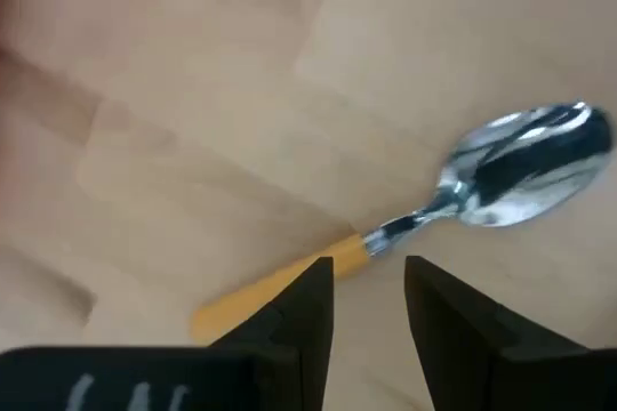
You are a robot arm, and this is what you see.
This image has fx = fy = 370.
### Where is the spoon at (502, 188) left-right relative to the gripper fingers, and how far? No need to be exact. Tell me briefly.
Probably 5 cm to the right.

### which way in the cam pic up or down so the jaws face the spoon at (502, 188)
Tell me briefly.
Up, in the camera frame.

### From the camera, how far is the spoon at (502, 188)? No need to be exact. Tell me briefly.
Approximately 14 cm.

